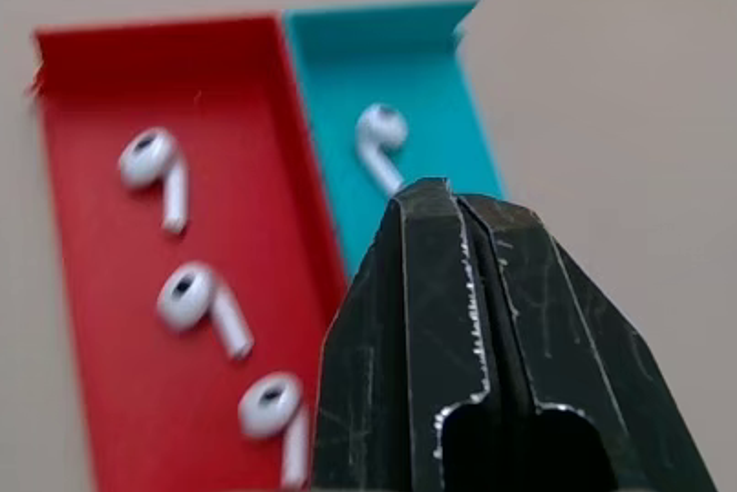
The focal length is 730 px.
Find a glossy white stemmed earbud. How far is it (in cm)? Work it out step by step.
Location: (383, 128)
Opposite edges: (382, 105), (382, 189)
Size in pixels = 189 - 105 = 84 px
True size ≈ 3.0 cm
Distance from the camera = focal length * true size / size in pixels = 730 * 3.0 / 84 = 26.1 cm
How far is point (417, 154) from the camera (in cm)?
25.6
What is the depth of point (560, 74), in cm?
29.5
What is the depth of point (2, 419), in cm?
18.9
